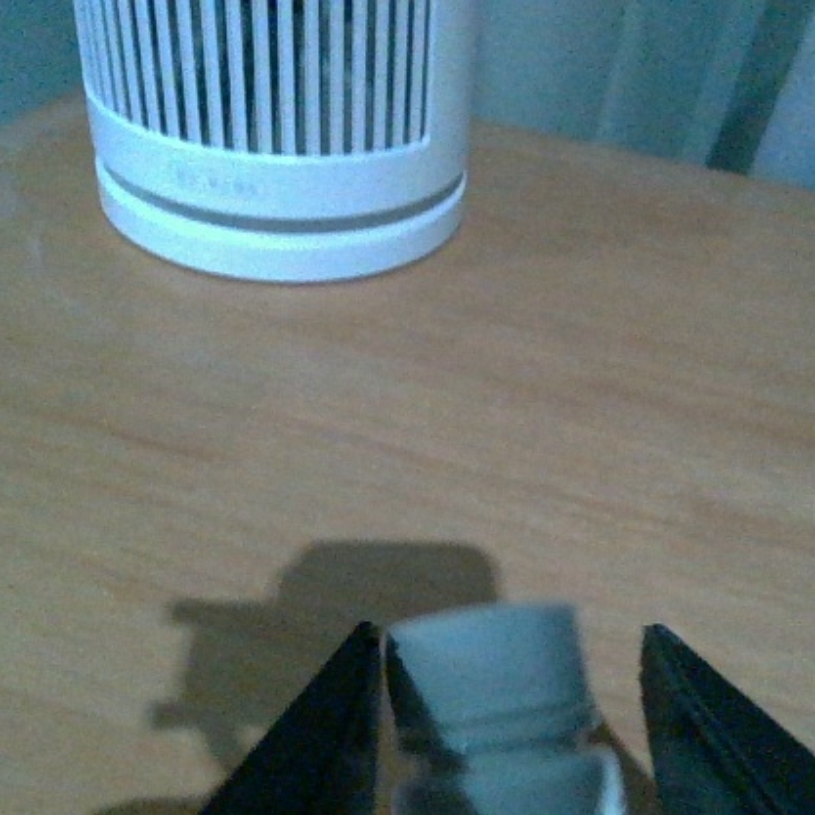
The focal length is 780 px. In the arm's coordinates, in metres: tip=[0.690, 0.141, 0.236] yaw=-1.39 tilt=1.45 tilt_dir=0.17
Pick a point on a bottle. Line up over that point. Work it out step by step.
Bottle: at (495, 765)
Going straight down, the gripper lands at: (507, 652)
Offset right in the picture ≈ -0.003 m
Offset up in the picture ≈ -0.018 m
Picture right, in the arm's axes = (cos(yaw), sin(yaw)) = (cos(-1.39), sin(-1.39)) = (0.180, -0.984)
Picture up, in the arm's axes = (-sin(yaw), cos(yaw)) = (0.984, 0.180)
Move = offset right × picture right + offset up × picture up = -0.003 × (0.180, -0.984) + (-0.018) × (0.984, 0.180) = (-0.018, 0.000) m
Goal = tip + move = (0.690, 0.141) + (-0.018, 0.000) = (0.672, 0.141) m
Length of the move = √((-0.018)² + 0.000²) = 0.018 m
Lined up to begin with (within 0.02 m)? 0.018 < 0.02, so yes
